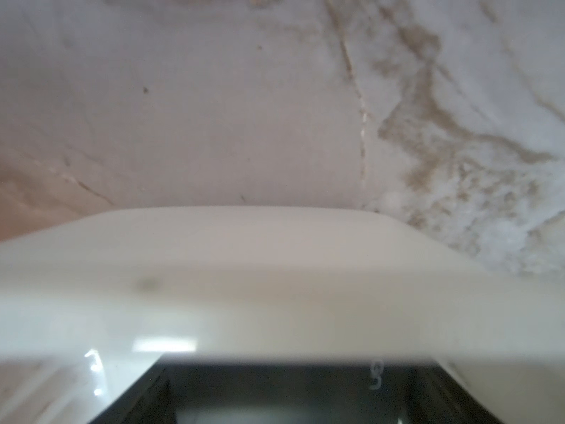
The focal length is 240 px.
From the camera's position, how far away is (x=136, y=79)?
75 mm

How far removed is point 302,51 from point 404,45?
3.1 centimetres

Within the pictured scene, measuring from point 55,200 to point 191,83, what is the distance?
0.06 metres

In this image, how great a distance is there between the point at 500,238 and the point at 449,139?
0.138 ft

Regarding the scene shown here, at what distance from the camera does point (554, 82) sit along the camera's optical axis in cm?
7.0

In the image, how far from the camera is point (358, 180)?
8.1 centimetres

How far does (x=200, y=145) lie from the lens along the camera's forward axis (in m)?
0.08

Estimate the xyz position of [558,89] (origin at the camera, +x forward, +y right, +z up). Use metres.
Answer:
(0.070, 0.088, 0.036)

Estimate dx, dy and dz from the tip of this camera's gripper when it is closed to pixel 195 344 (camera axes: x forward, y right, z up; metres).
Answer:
(-0.010, -0.036, 0.007)

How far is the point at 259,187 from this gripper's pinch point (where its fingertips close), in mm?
61

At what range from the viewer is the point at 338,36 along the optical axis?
0.07 metres

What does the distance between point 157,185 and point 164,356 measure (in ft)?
0.18

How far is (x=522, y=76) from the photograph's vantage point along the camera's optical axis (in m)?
0.07

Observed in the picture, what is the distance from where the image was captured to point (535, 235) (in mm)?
84

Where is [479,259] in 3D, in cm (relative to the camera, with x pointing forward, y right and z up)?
(8.7, 7.6, -1.7)

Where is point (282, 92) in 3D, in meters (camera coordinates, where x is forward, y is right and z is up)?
(0.074, 0.000, 0.035)

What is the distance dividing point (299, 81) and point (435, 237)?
0.07 m

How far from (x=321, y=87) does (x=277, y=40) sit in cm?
1.8

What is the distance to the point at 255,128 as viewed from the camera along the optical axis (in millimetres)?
77

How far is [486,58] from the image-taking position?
0.226 ft

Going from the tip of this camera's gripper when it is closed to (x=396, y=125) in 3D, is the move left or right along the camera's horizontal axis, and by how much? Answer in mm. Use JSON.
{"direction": "right", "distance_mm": 31}
